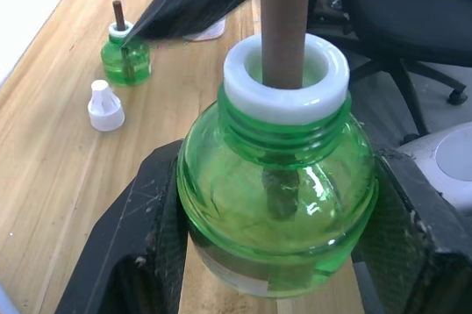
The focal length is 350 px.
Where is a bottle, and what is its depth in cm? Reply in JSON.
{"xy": [276, 175], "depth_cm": 6.4}
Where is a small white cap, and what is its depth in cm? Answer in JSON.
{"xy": [104, 106], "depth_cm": 26.6}
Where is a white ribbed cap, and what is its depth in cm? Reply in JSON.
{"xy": [305, 105], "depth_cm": 5.8}
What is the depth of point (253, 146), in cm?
6.3
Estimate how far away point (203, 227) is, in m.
0.070
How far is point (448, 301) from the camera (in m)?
0.061
